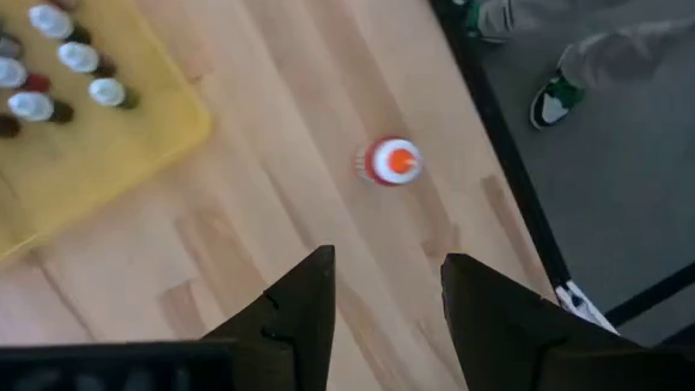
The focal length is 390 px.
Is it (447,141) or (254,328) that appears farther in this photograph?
(447,141)

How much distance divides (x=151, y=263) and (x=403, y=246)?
0.694ft

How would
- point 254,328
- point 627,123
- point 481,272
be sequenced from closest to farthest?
point 254,328, point 481,272, point 627,123

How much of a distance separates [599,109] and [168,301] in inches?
54.05

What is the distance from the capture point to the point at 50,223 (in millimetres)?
306

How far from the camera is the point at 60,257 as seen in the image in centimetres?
30.9

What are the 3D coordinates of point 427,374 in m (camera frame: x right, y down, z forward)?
(0.075, 0.168, 0.358)

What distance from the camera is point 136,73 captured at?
304 millimetres

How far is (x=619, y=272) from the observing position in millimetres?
1294

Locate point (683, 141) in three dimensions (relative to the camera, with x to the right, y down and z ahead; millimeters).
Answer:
(1147, -184, 1275)

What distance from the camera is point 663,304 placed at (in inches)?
52.20

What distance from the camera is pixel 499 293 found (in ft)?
0.247

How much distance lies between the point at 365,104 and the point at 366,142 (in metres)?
0.032

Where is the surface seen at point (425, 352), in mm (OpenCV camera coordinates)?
(72, 145, 355)

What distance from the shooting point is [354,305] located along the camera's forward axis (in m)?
0.343

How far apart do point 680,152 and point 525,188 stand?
134.9 centimetres

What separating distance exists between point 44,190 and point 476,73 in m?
0.364

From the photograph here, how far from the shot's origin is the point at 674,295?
4.357 feet

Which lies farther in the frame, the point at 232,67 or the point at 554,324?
the point at 232,67

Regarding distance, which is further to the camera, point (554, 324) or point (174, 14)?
point (174, 14)

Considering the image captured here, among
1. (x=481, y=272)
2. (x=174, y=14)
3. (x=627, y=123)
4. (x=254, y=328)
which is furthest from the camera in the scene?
(x=627, y=123)

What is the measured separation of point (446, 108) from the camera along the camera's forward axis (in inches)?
13.25

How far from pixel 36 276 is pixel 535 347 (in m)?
0.372
